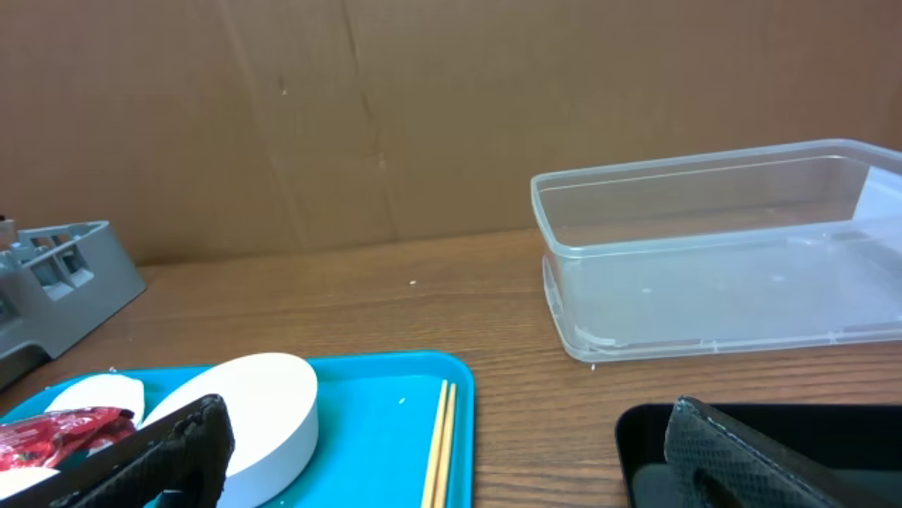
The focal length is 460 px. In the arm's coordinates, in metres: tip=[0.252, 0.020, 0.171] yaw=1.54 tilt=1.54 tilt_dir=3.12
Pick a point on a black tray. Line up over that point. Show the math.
Black tray: at (847, 436)
Spot straight below the gripper: below the image
Offset right in the image: about 0.197 m
Offset up in the image: about 0.110 m
Image right, in the arm's axes = (cos(yaw), sin(yaw)) = (cos(1.54), sin(1.54)) = (0.031, 1.000)
Image up, in the arm's axes = (-sin(yaw), cos(yaw)) = (-1.000, 0.031)
Move = offset right * image right + offset up * image up = 0.197 * (0.031, 1.000) + 0.110 * (-1.000, 0.031) = (-0.104, 0.200) m
Goal = tip + move = (0.252, 0.020) + (-0.104, 0.200) = (0.148, 0.220) m
Length of the move = sqrt((-0.104)^2 + 0.200^2) = 0.225 m
Lined up before moving (within 0.02 m)? 0.225 >= 0.02, so no
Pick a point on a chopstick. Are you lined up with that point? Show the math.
Chopstick: at (443, 429)
Spot straight below the gripper: below the image
Offset right in the image: about -0.031 m
Offset up in the image: about 0.163 m
Image right, in the arm's axes = (cos(yaw), sin(yaw)) = (cos(1.54), sin(1.54)) = (0.031, 1.000)
Image up, in the arm's axes = (-sin(yaw), cos(yaw)) = (-1.000, 0.031)
Move = offset right * image right + offset up * image up = -0.031 * (0.031, 1.000) + 0.163 * (-1.000, 0.031) = (-0.164, -0.026) m
Goal = tip + move = (0.252, 0.020) + (-0.164, -0.026) = (0.088, -0.006) m
Length of the move = sqrt((-0.164)^2 + (-0.026)^2) = 0.166 m
Lined up (within 0.02 m)? 0.166 >= 0.02, so no
